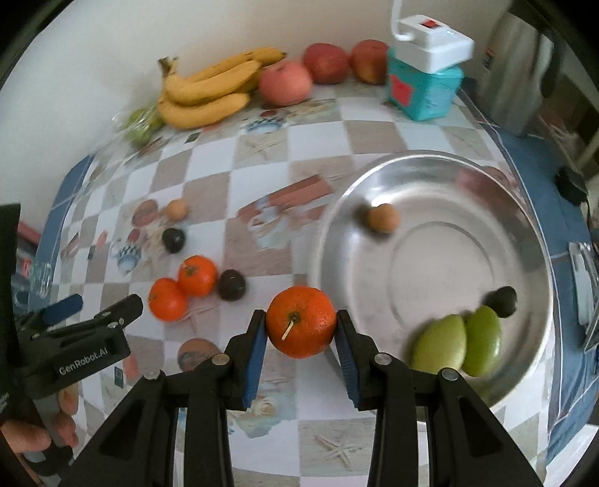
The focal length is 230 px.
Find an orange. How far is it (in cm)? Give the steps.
Pixel: (304, 306)
Opposite edges: (265, 322), (336, 322)
Span in the image = 336 − 265 = 71 px
True span ≈ 3.4 cm
Distance from the camera = focal length × true span ÷ span in the image = 230 × 3.4 ÷ 71 = 11.0 cm
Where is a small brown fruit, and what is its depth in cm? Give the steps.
Pixel: (383, 217)
Opposite edges: (383, 203), (383, 233)
Span in the image = 233 − 203 = 30 px
True span ≈ 2.4 cm
Distance from the camera = focal length × true span ÷ span in the image = 230 × 2.4 ÷ 30 = 18.4 cm
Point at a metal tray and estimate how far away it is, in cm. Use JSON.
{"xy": [464, 239], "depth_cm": 17.7}
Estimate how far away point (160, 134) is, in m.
0.321
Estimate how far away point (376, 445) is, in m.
0.046
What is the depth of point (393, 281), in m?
0.178
